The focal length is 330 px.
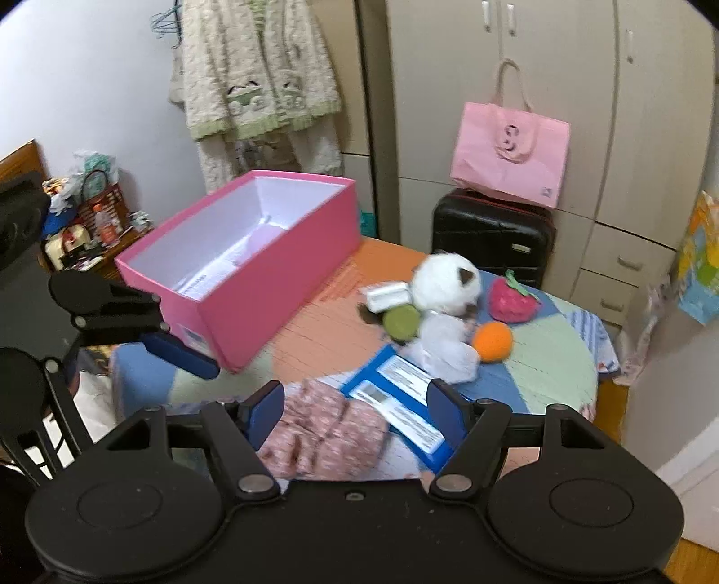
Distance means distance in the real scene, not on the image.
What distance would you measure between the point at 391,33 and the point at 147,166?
1.192 metres

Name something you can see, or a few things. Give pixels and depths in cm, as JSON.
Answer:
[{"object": "wardrobe", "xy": [584, 90], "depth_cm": 60.9}, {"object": "knitted garment", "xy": [256, 72], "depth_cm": 83.3}, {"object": "red strawberry-shaped plush", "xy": [512, 299], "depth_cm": 35.3}, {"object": "orange ball", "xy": [493, 340], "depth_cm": 31.2}, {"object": "black suitcase", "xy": [492, 236], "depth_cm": 85.1}, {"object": "pink box", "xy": [252, 265], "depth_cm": 32.3}]

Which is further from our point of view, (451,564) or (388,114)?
(388,114)

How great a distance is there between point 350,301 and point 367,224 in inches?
34.14

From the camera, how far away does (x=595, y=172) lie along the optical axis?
0.744 meters

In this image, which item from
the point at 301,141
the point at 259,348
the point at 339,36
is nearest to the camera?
the point at 259,348

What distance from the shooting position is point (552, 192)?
2.421 feet

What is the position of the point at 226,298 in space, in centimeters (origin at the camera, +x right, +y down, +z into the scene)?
(-12.1, -1.3, 30.5)

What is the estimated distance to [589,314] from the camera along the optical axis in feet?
1.215

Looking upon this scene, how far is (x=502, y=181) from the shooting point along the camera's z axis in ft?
2.648

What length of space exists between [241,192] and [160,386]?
34.4 centimetres

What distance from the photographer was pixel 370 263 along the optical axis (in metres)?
0.482

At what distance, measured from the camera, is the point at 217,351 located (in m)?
0.318

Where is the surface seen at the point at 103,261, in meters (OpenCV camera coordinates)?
(-0.888, -0.180, 0.937)

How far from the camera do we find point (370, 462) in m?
0.249

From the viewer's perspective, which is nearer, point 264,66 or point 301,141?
point 264,66

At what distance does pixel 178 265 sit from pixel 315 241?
0.225 m

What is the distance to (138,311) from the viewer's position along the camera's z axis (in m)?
0.196
